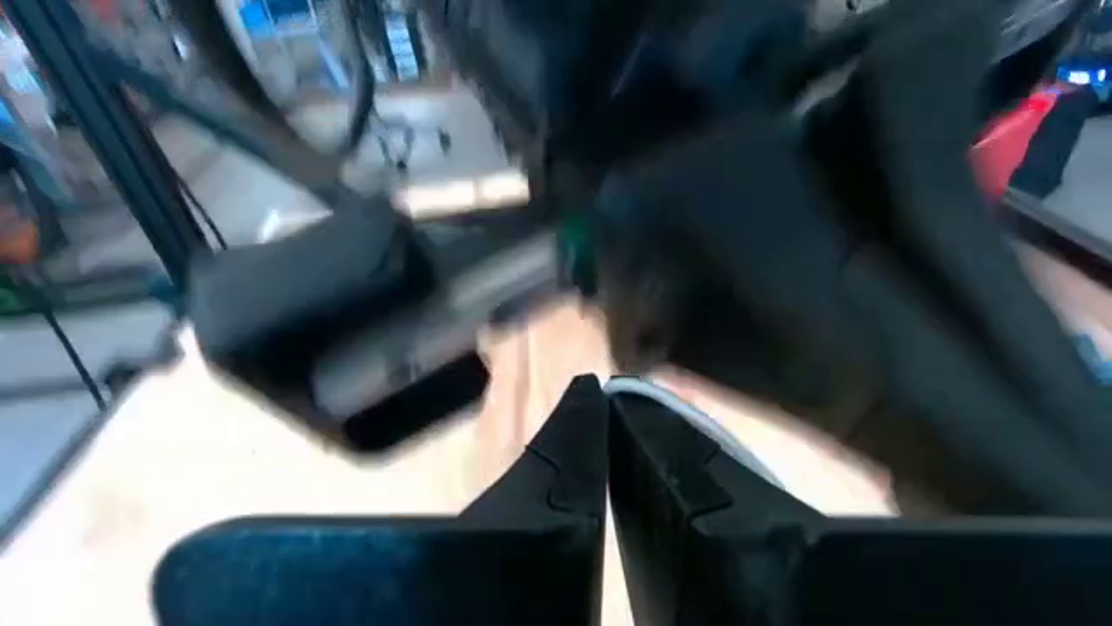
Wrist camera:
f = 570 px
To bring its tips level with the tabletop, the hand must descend 17.4 cm.
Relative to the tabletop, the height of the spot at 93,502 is 0.0 cm.
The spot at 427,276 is 20.8 cm above the tabletop.
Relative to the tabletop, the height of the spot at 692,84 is 23.0 cm.
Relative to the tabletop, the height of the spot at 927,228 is 21.6 cm.
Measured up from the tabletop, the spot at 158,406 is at 0.0 cm.
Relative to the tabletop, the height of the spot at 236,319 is 21.7 cm.
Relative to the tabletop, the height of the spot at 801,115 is 22.7 cm.
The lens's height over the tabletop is 25.5 cm.
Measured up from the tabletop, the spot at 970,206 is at 21.8 cm.
